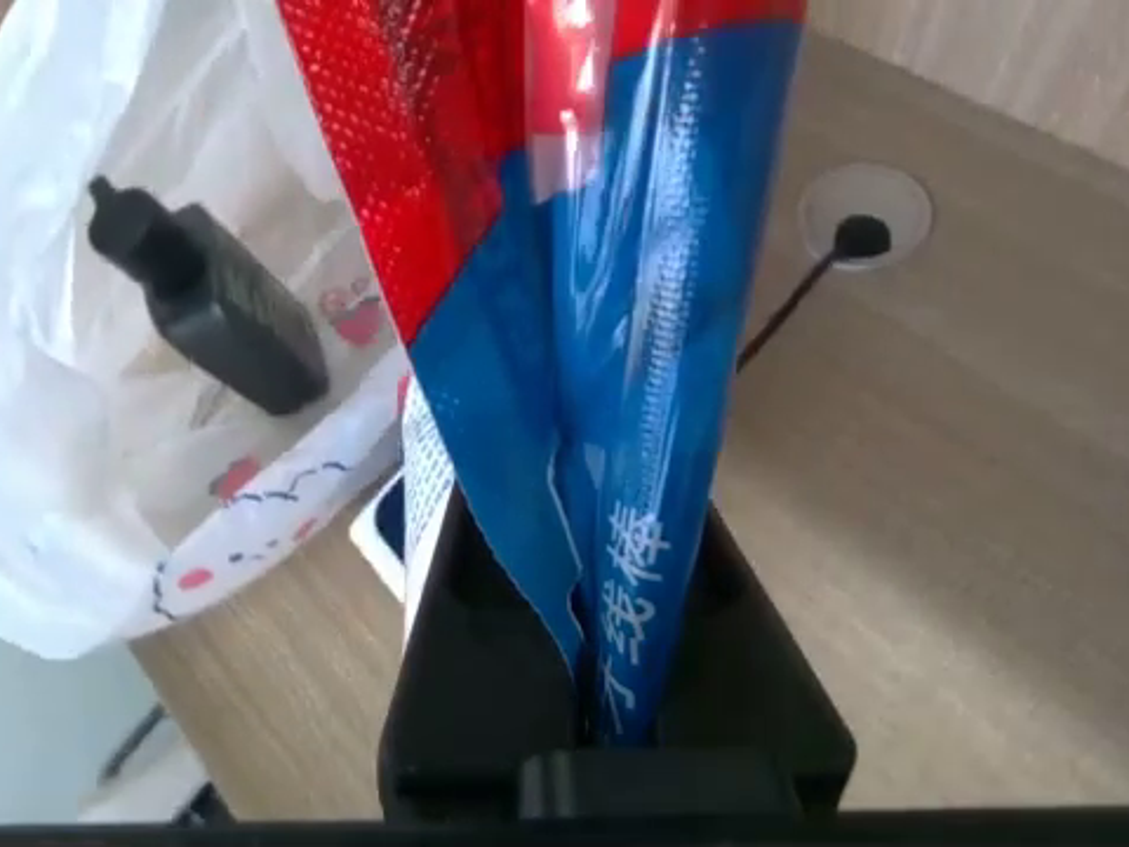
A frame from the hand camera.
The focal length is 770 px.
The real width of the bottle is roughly 5.3 centimeters.
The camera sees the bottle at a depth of 33.8 centimeters.
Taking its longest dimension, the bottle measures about 14.1 centimeters.
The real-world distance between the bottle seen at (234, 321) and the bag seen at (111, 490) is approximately 12.8 centimeters.
